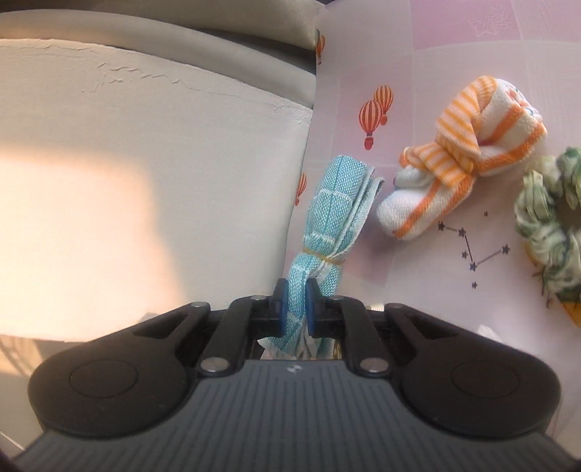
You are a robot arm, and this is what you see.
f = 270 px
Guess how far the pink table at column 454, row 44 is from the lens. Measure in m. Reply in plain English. In camera coordinates, the pink table at column 454, row 44 has a depth of 0.167m.
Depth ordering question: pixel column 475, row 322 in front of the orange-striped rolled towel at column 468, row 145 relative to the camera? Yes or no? No
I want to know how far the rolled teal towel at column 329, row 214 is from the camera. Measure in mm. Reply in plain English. The rolled teal towel at column 329, row 214 has a depth from the camera of 143mm.
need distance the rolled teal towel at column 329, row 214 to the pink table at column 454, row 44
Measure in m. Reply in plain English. A straight line from the rolled teal towel at column 329, row 214 to the pink table at column 454, row 44 would be 0.195m long.
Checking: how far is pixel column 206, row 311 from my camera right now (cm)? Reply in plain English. The z-distance from the camera to pixel column 206, row 311 is 8.4cm.
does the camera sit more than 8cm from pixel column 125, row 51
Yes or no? Yes
